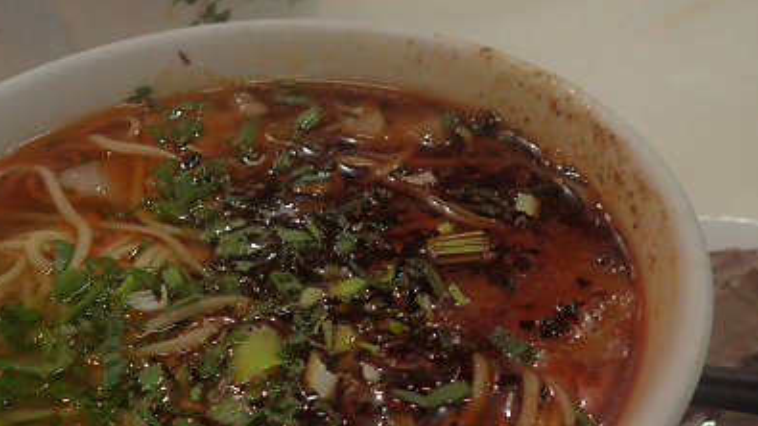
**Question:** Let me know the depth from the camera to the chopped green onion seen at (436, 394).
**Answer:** 19.8 centimetres

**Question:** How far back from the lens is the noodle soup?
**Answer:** 20.5 centimetres

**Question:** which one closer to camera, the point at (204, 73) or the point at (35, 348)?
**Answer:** The point at (35, 348)

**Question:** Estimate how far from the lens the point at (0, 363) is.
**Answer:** 20.6 centimetres

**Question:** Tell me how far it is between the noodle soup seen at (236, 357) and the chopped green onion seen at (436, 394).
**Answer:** 4.7 centimetres

